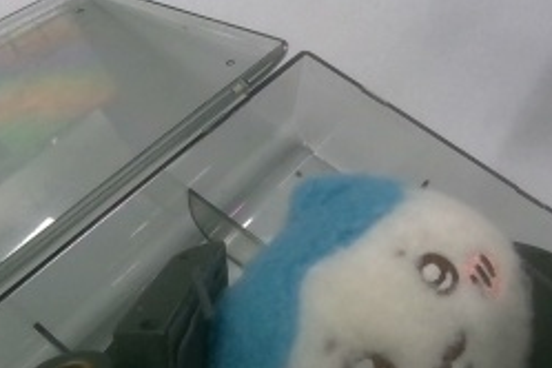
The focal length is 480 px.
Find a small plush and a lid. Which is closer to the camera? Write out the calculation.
Small plush: pixel (371, 331), depth ≈ 6.4 cm
Lid: pixel (9, 131), depth ≈ 18.0 cm
Depths: 6.4 < 18.0
Answer: small plush
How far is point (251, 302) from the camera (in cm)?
7.1
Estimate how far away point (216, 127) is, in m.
0.146
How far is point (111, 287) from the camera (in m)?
0.152
